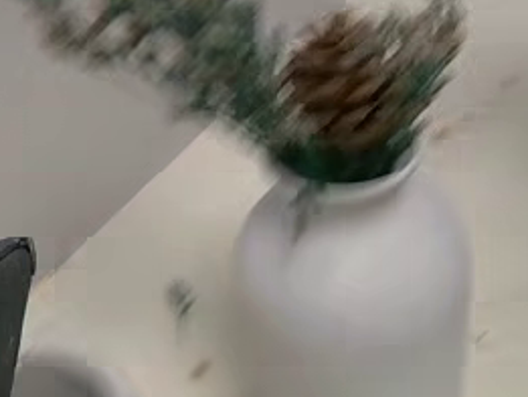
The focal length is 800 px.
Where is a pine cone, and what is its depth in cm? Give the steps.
Position in the image: (340, 82)
Endpoints: (310, 37), (389, 140)
Span in pixels = √((389 − 310)² + (140 − 37)²) = 130 px
True span ≈ 3.6 cm
Depth = focal length × true span / span in pixels = 800 × 3.6 / 130 = 22.2 cm
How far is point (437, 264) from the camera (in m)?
0.242
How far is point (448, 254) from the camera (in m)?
0.245
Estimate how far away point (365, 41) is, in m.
0.214
